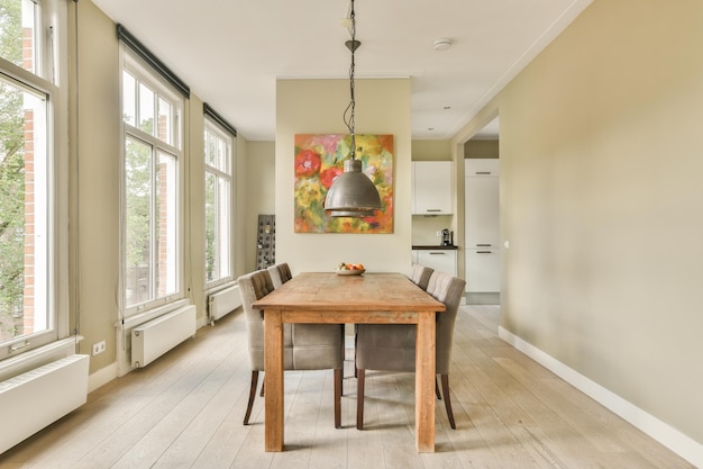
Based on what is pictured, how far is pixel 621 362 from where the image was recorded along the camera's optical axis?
265 cm

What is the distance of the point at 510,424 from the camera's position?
8.32ft

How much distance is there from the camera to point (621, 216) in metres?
2.64

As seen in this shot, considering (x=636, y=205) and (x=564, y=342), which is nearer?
(x=636, y=205)

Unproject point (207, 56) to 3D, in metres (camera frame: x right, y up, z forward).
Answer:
(-1.37, 1.69, 3.92)

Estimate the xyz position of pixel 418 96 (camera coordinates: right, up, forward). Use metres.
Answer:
(0.81, 1.68, 5.02)

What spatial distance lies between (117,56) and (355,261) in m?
2.84

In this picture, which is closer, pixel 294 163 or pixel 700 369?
pixel 700 369

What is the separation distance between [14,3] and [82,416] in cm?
257

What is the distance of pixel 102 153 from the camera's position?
10.5ft

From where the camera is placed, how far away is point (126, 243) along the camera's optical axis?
3.55m

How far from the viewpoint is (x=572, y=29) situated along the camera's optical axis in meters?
3.21

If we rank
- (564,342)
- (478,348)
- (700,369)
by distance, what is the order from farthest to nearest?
(478,348) > (564,342) > (700,369)

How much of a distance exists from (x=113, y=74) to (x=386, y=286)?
2767mm

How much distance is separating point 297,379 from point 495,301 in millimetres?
4312

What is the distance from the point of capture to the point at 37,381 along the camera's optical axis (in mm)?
2293

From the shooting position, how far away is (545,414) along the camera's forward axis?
106 inches

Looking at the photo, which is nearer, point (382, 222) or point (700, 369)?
point (700, 369)

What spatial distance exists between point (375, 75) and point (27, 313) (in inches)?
142

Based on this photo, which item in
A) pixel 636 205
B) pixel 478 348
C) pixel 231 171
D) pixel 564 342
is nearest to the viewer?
pixel 636 205

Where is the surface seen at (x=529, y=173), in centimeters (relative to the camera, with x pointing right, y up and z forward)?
(173, 59, 402)

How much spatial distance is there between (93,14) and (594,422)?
4460 millimetres

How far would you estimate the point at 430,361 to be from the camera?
225cm
